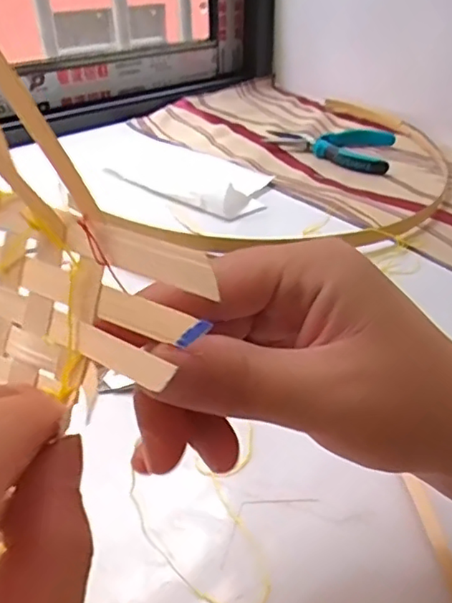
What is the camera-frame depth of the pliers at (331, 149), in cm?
66.8
